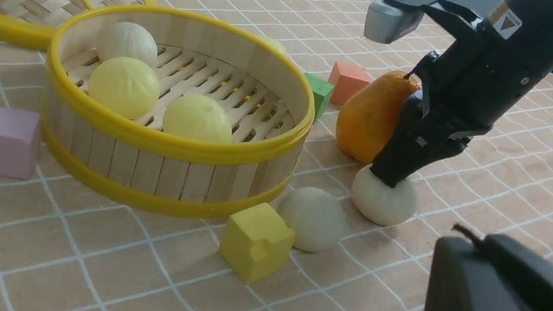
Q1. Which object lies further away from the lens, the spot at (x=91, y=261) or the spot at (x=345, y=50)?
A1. the spot at (x=345, y=50)

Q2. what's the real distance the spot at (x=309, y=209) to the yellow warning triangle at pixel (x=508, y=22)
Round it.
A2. 0.18 m

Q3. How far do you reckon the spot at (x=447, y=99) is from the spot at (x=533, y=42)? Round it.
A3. 0.07 m

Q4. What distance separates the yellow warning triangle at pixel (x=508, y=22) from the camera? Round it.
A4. 0.40 m

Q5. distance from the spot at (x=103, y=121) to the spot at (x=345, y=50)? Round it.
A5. 0.46 m

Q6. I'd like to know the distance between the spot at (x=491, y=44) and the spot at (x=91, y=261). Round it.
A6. 0.30 m

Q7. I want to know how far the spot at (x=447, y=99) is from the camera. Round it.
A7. 0.43 m

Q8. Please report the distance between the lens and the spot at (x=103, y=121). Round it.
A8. 0.40 m

